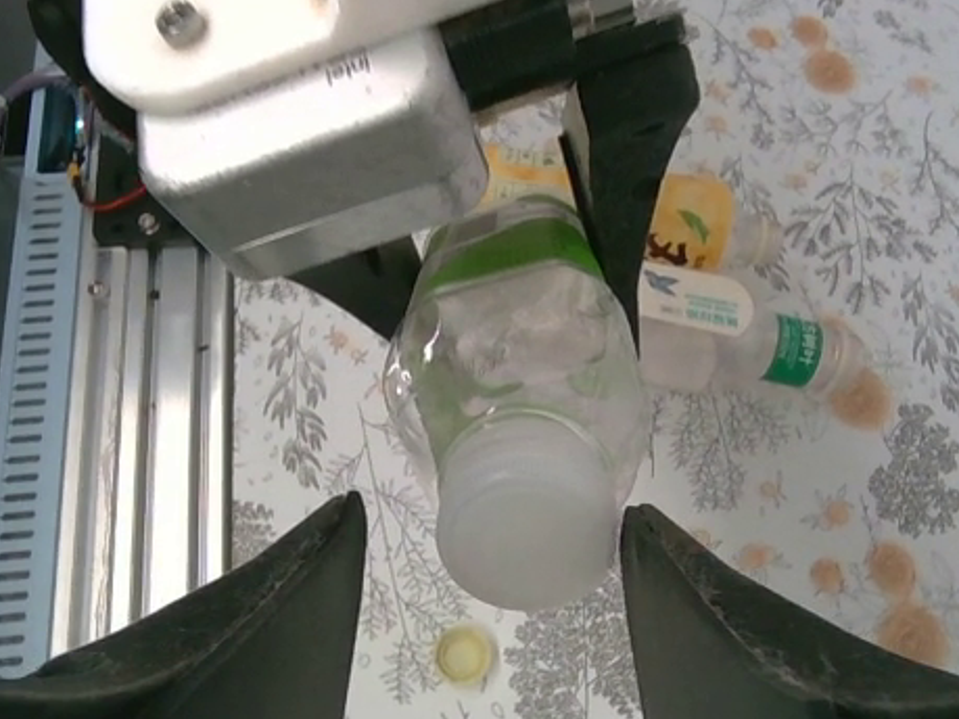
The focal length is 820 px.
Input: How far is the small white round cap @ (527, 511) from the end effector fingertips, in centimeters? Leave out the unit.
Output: 1.1
